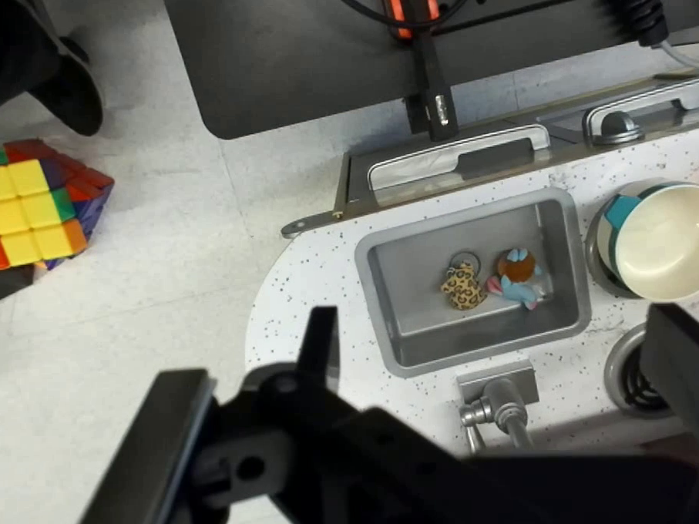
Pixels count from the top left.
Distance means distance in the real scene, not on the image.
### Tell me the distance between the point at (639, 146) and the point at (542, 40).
Around 27.5 centimetres.

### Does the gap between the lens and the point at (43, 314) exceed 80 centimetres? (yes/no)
Yes.

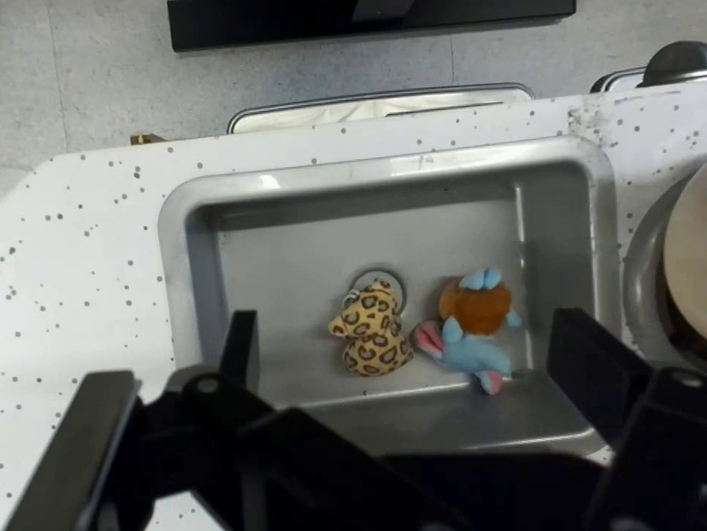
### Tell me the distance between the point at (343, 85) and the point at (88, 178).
Around 64.8 centimetres.

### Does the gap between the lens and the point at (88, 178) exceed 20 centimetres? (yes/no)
Yes.

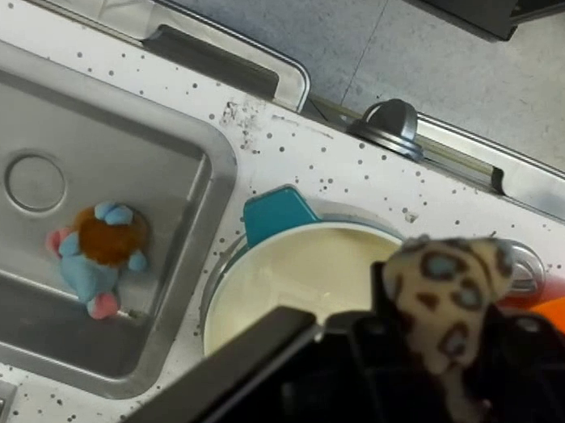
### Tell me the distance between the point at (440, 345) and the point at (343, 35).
Around 84.9 centimetres.

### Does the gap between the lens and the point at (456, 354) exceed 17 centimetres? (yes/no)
No.

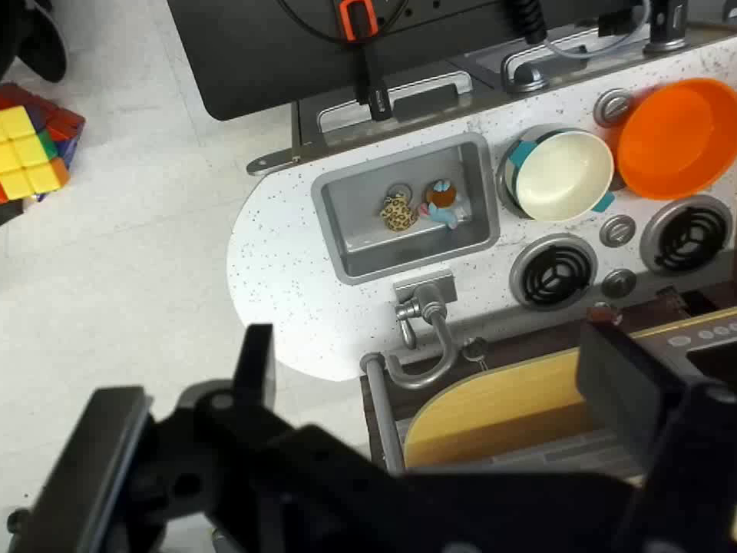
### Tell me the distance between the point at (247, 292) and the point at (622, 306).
Around 58.4 centimetres.

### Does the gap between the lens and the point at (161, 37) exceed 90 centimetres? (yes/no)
Yes.

